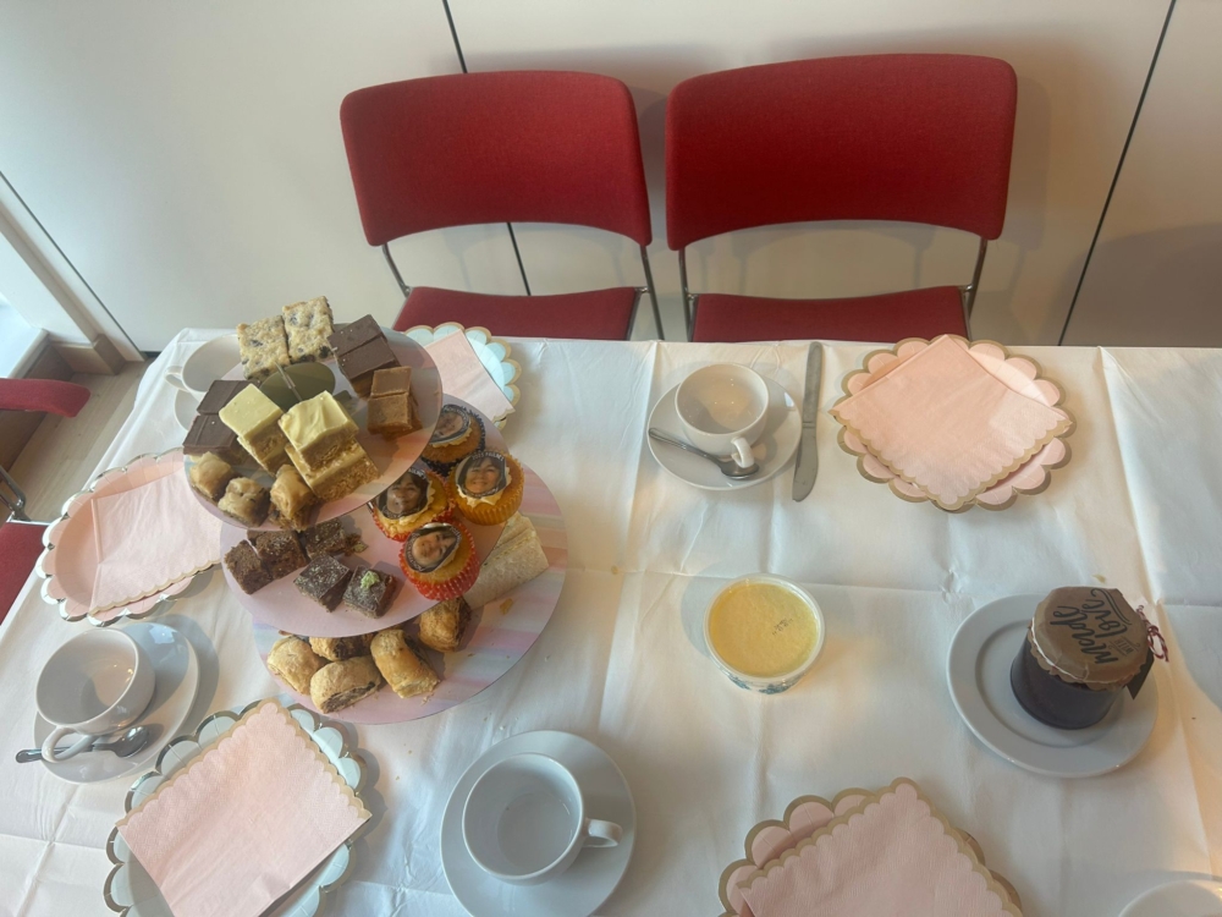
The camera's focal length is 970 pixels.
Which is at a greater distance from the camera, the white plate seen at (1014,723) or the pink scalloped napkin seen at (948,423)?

It's the pink scalloped napkin.

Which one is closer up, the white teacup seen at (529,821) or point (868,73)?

The white teacup seen at (529,821), it seems.

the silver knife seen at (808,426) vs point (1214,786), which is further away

That's the silver knife seen at (808,426).

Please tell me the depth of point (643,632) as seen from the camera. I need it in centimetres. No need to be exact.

It's 86 cm away.

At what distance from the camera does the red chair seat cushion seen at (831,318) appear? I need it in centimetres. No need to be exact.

Roughly 134 cm from the viewpoint.

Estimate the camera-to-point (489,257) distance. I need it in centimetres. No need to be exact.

The camera is 171 cm from point (489,257).

